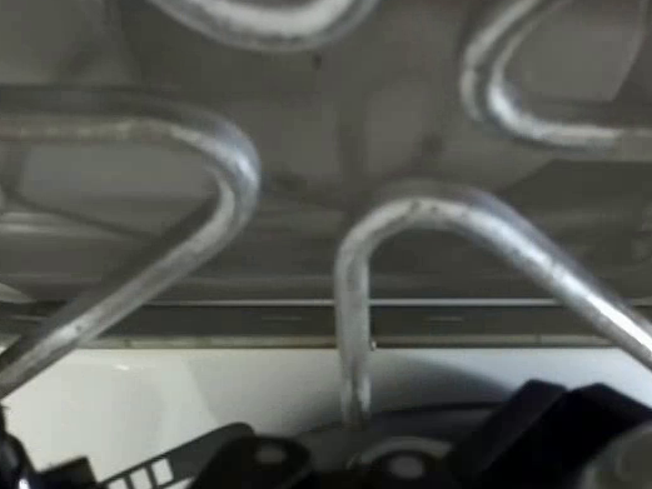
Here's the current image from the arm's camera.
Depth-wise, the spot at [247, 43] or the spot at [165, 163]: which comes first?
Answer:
The spot at [247, 43]
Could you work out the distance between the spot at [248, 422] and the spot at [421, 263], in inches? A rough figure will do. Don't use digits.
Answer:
Three inches
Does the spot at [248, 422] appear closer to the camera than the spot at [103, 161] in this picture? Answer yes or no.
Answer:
No
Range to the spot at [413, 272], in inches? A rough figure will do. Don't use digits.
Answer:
Nine inches
